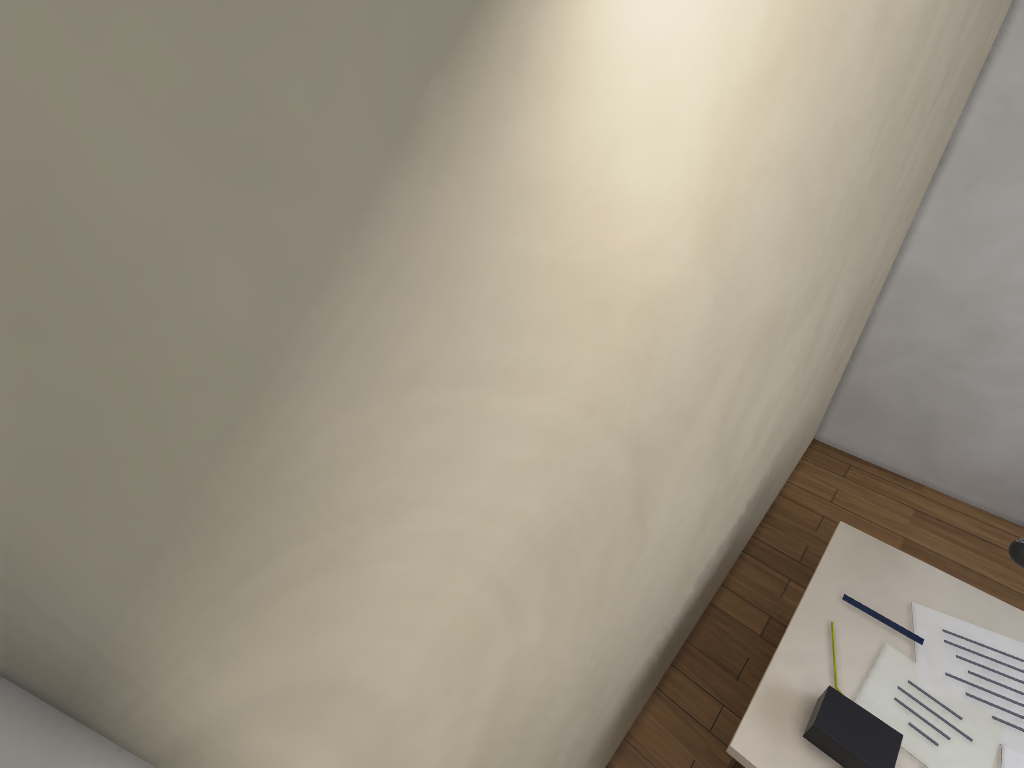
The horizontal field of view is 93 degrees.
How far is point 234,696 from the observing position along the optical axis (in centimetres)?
31.3

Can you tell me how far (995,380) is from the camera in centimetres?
246.2

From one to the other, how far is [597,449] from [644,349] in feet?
0.437

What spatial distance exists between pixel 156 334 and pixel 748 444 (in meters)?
1.484

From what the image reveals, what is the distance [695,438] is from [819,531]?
2396mm

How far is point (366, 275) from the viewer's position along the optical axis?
0.860 feet

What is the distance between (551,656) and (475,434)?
579 millimetres

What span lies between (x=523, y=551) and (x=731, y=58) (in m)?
0.542

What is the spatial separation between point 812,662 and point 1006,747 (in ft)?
1.540

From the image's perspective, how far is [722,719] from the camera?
2065 millimetres

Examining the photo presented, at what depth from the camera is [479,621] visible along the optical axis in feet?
1.772

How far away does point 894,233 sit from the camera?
6.667 feet

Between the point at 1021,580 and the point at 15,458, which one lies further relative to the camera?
the point at 1021,580

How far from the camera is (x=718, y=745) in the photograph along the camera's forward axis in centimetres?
199.5

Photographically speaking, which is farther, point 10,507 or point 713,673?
point 713,673

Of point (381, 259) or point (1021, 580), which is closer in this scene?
point (381, 259)

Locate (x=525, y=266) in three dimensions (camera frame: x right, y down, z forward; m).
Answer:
(0.010, -0.086, 0.357)

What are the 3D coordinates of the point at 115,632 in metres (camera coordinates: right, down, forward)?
(-0.194, 0.122, 0.238)

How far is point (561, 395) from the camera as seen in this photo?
0.474 meters

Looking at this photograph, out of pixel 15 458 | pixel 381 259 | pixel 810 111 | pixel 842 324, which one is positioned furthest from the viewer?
pixel 842 324

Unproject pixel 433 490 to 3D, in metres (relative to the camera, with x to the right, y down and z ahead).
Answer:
(-0.062, 0.084, 0.382)

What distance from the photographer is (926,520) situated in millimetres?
2760

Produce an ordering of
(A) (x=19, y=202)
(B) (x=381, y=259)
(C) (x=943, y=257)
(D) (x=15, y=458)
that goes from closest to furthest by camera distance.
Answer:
(A) (x=19, y=202), (D) (x=15, y=458), (B) (x=381, y=259), (C) (x=943, y=257)
